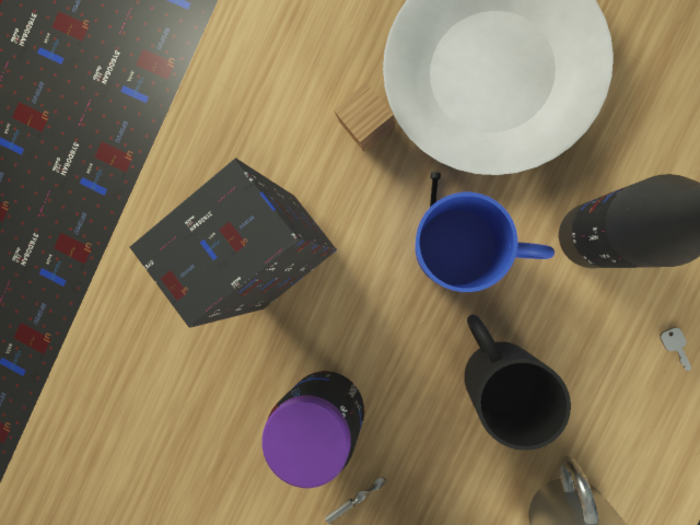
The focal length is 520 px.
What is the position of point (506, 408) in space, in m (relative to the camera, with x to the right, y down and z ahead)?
(0.143, 0.133, 0.471)

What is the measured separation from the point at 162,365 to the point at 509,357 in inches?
13.13

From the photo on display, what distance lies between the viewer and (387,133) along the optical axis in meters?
0.49

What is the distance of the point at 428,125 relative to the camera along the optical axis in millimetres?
475

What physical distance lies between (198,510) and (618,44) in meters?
0.59

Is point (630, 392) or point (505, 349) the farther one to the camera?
point (630, 392)

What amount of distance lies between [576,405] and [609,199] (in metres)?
0.20

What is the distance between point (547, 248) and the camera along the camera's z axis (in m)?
0.40

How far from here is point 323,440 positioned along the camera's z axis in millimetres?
390

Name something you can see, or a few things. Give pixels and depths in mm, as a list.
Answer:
- box (232,246): 332 mm
- mug (566,502): 425 mm

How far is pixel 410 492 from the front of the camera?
1.588 ft

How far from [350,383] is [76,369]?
0.934 ft

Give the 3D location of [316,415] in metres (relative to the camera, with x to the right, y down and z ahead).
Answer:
(-0.025, 0.116, 0.391)

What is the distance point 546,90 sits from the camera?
0.47 m

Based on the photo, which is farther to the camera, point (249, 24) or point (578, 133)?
point (249, 24)

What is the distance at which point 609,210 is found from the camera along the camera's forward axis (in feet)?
1.16

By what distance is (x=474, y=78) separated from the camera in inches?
18.88

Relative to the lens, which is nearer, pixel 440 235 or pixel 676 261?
pixel 676 261
